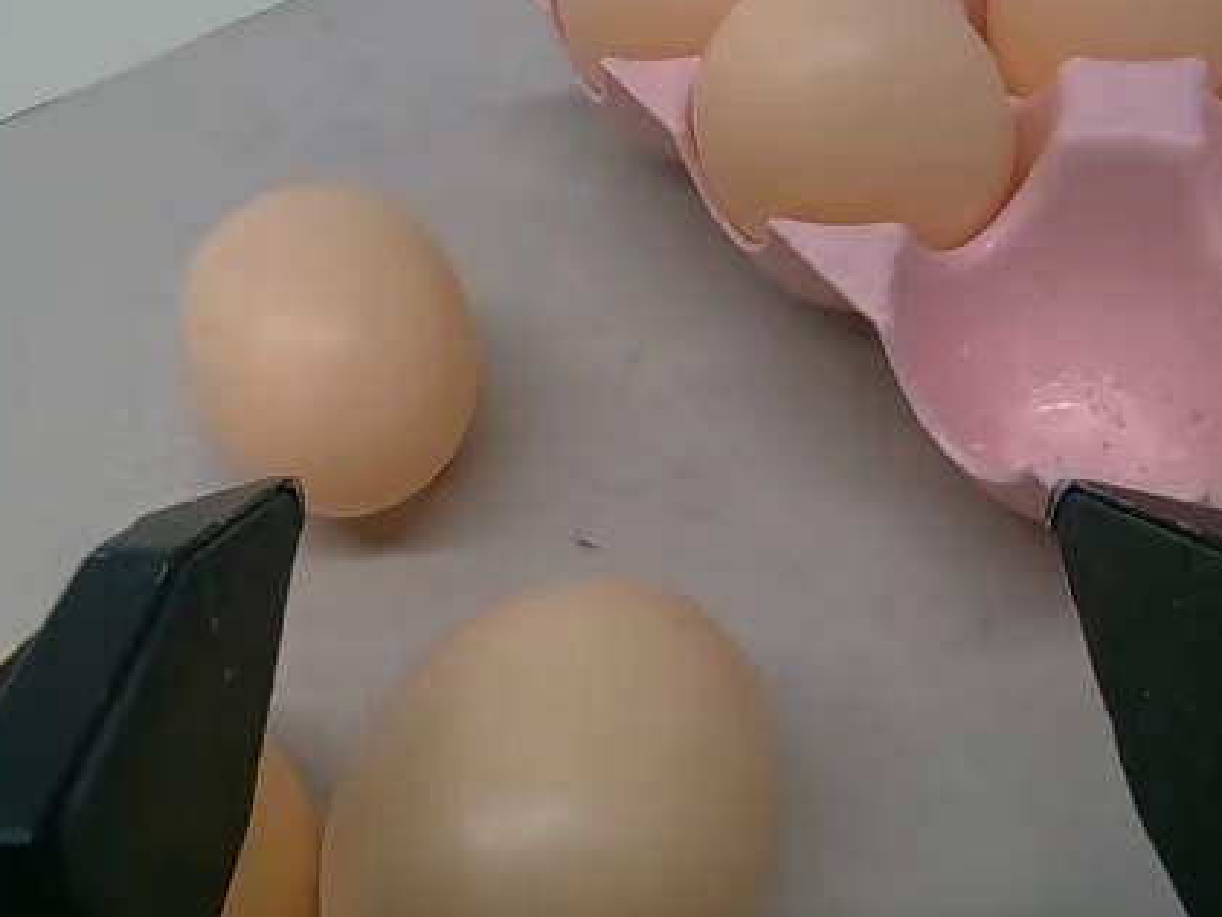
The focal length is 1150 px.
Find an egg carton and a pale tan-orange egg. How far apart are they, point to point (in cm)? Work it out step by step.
Egg carton: pixel (1203, 280), depth ≈ 13.9 cm
Pale tan-orange egg: pixel (849, 100), depth ≈ 13.7 cm
Difference across the image ≈ 4.9 cm
Depth difference = 13.9 - 13.7 = 0.2 cm
Straight-line distance = sqrt(difference across the image^2 + depth difference^2) = sqrt(4.9^2 + 0.2^2) = 4.9 cm
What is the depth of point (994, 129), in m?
0.143
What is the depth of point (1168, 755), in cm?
8.3
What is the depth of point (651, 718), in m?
0.098
